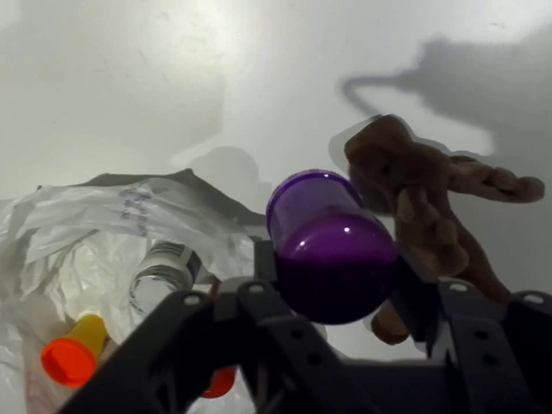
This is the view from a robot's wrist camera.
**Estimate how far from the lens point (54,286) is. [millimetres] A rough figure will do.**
407 millimeters

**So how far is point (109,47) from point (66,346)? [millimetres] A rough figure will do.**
263 millimeters

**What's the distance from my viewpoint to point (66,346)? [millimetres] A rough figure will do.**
371 millimeters

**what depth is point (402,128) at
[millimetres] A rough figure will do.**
319 millimeters

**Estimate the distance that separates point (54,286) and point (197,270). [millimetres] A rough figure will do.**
165 millimeters

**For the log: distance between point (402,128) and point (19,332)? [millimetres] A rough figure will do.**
374 millimeters

